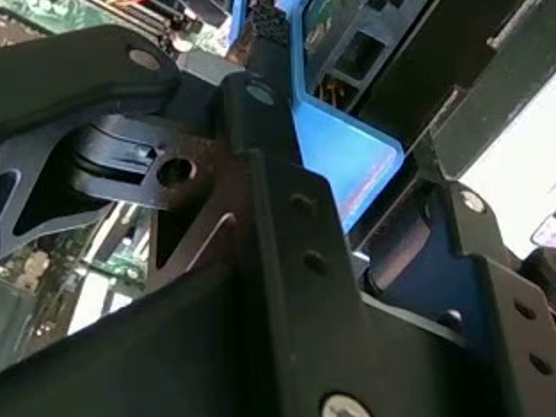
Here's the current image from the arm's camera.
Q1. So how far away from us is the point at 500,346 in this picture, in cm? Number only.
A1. 8.6

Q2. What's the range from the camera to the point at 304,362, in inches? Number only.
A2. 2.7

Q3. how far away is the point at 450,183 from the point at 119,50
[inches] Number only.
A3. 2.5

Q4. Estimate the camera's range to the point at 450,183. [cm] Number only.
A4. 12.9

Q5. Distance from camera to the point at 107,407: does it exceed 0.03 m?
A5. Yes.

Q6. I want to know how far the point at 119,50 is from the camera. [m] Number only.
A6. 0.105

